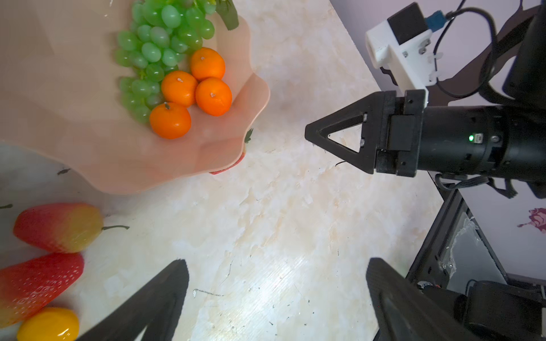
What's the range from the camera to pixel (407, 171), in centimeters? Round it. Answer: 15 centimeters.
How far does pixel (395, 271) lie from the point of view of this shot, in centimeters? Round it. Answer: 8 centimeters.
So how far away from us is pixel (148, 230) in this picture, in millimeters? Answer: 208 millimeters.
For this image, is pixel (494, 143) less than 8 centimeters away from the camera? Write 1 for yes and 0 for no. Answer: 0
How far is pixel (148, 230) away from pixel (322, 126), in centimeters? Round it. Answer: 22 centimeters.
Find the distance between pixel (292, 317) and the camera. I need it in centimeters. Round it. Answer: 25 centimeters.
